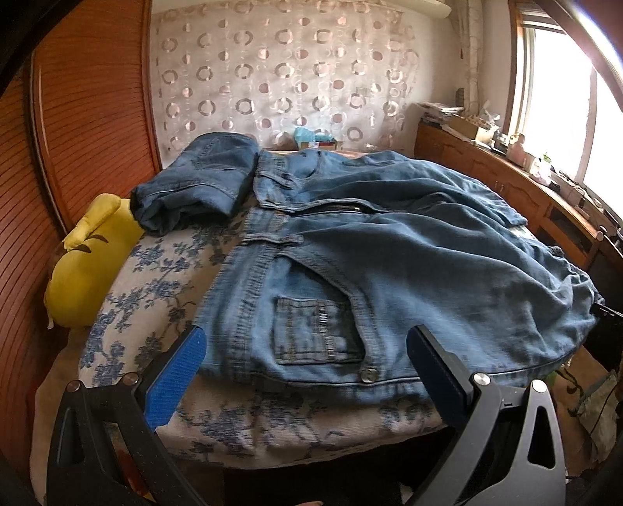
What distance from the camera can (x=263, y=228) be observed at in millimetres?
231

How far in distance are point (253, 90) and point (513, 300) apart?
202.9cm

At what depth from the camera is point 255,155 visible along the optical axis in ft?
1.254

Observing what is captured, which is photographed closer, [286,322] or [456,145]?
[286,322]

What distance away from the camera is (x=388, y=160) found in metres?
0.424

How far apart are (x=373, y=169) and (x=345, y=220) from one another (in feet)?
0.502

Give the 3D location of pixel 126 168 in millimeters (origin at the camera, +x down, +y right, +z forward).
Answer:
(-383, -727, 717)

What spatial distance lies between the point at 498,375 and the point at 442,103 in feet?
8.191

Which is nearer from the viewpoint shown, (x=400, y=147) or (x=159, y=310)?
(x=159, y=310)

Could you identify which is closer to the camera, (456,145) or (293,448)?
(293,448)

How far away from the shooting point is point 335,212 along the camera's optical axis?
0.268m

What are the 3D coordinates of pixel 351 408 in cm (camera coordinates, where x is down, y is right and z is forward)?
(8.8, 2.7, 12.6)

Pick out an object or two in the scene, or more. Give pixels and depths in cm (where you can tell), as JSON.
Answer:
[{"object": "yellow plush toy", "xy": [90, 265]}, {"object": "wooden wardrobe", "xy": [90, 117]}, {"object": "blue-flowered cover", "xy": [156, 288], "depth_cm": 19.8}]

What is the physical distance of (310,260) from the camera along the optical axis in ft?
0.664

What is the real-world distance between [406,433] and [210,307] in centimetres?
15.8

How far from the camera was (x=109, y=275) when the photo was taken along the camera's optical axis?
349mm

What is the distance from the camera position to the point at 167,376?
0.230 feet

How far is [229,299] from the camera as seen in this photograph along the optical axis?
6.38 inches
